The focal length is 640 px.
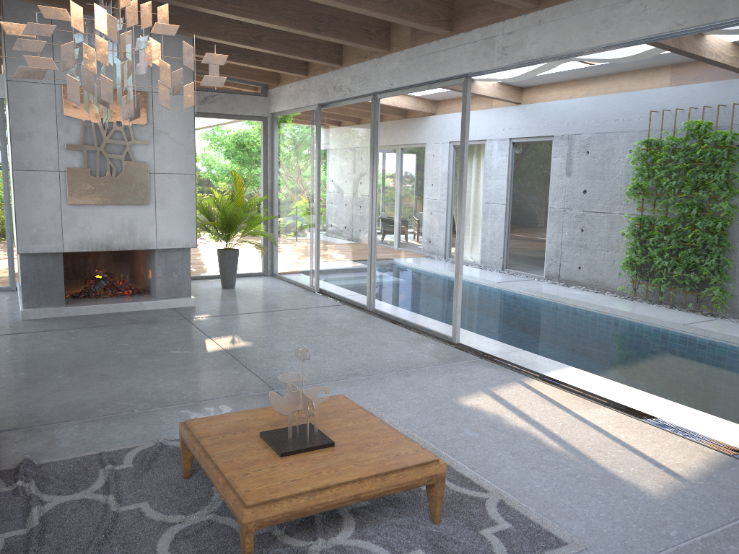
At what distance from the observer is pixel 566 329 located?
308 inches

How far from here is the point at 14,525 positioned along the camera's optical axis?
311 centimetres

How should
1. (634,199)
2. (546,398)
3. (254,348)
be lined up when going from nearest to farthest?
1. (546,398)
2. (254,348)
3. (634,199)

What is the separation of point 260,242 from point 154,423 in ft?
22.1

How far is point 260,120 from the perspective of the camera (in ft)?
34.9

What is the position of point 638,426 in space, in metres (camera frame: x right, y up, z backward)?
(1.93, -1.07, -4.59)

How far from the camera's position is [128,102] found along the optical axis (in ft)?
8.22

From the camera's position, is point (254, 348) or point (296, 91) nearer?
point (254, 348)

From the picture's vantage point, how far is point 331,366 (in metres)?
5.88

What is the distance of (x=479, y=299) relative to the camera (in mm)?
9634

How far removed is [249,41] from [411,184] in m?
2.61

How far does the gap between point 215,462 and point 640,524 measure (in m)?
2.17

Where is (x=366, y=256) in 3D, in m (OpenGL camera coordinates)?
(-0.03, 0.27, -8.33)

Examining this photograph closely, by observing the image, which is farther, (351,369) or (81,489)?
(351,369)

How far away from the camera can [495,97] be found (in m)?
11.3

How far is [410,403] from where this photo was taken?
16.2 feet

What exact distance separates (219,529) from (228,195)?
26.4 ft

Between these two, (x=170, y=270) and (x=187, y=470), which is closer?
(x=187, y=470)

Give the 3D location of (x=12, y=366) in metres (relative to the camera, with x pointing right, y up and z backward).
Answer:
(-3.15, -0.79, -5.64)

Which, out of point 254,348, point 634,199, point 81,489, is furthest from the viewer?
point 634,199

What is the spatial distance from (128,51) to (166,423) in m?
2.77

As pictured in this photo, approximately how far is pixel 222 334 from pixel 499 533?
4462mm

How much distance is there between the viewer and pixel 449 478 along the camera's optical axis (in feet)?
12.2
